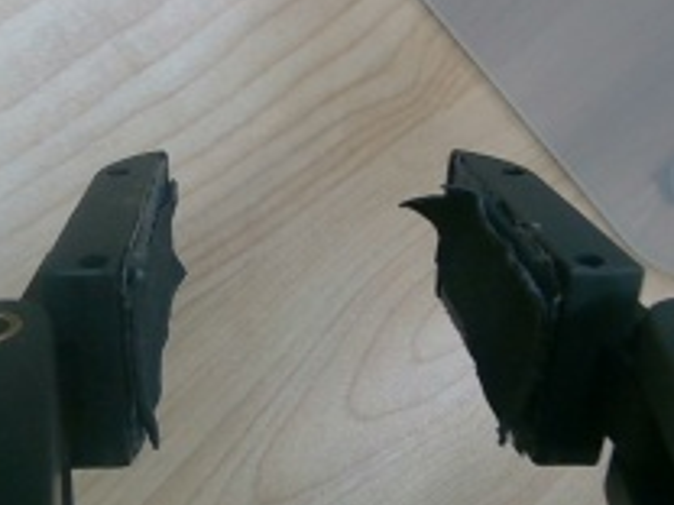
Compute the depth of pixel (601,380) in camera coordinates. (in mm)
86
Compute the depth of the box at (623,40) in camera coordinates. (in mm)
210
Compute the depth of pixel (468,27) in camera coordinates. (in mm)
198
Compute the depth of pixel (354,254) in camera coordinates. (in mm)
180
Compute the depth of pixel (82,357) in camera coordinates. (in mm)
79
